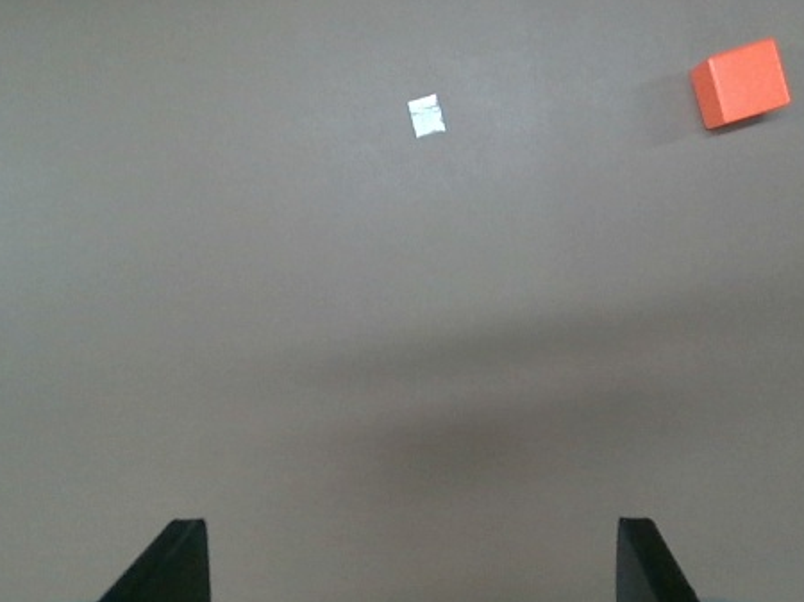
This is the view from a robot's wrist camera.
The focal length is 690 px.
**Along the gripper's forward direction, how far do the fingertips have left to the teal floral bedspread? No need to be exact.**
No teal floral bedspread in view, so I can't say.

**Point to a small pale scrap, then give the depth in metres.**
426,118, 0.56 meters

